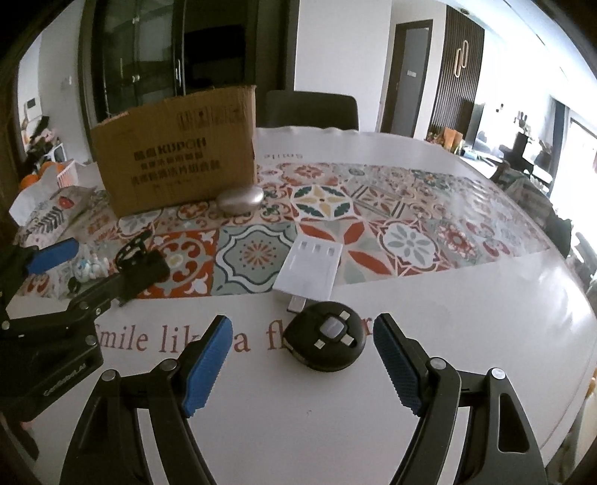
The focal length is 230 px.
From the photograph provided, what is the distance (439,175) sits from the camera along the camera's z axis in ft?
1.497

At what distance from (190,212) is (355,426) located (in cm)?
30.7

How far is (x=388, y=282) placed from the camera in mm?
219

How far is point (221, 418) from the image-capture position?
0.124 metres

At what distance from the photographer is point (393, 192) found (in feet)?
1.166

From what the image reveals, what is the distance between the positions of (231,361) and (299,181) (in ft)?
0.939

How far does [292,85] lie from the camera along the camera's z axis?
1128 millimetres

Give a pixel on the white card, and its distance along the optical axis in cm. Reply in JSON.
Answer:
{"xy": [309, 268], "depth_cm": 20.4}

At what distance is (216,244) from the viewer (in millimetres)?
243

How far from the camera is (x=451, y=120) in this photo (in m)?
2.018

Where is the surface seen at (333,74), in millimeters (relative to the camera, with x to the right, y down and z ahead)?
(200, -1156, 1106)

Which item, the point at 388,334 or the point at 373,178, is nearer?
the point at 388,334

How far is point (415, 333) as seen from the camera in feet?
0.587

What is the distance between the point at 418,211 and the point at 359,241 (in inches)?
5.52

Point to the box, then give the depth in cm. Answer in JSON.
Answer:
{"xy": [179, 153], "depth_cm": 24.0}

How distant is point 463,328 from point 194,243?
302mm

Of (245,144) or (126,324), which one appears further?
(245,144)

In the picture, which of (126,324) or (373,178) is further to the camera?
(373,178)

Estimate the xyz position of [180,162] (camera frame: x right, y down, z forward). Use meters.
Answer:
(-0.156, -0.122, 0.250)
